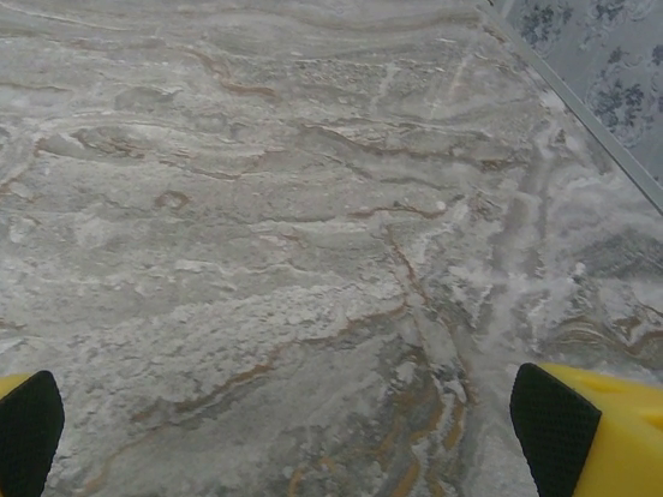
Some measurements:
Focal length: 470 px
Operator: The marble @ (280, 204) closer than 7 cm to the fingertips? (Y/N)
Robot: N.
